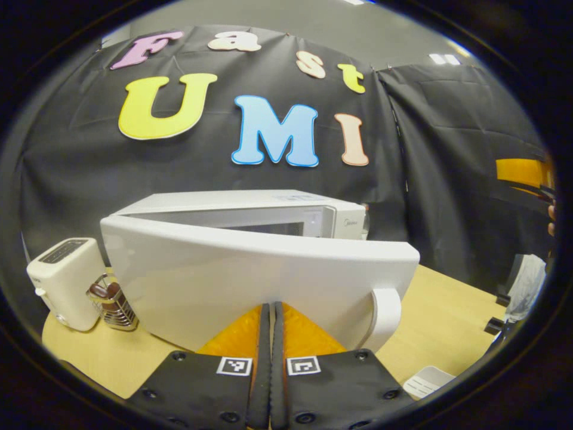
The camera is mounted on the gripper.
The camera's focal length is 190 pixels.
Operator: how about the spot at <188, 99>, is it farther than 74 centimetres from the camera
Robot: No.
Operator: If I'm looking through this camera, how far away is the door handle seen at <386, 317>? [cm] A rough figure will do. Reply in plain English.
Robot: 11 centimetres from the camera.
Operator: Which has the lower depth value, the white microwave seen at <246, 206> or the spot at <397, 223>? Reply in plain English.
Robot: The white microwave seen at <246, 206> is nearer the lens.
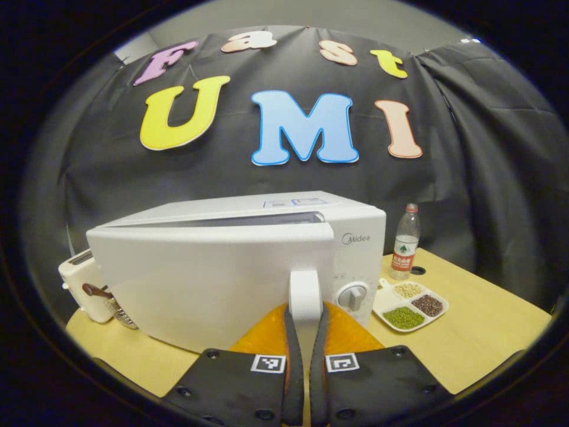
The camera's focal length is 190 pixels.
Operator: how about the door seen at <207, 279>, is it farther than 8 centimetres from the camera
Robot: Yes.
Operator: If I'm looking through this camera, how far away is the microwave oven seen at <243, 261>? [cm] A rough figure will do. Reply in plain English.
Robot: 14 centimetres from the camera.
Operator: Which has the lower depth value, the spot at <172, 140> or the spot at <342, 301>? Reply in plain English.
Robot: The spot at <342, 301> is nearer the lens.
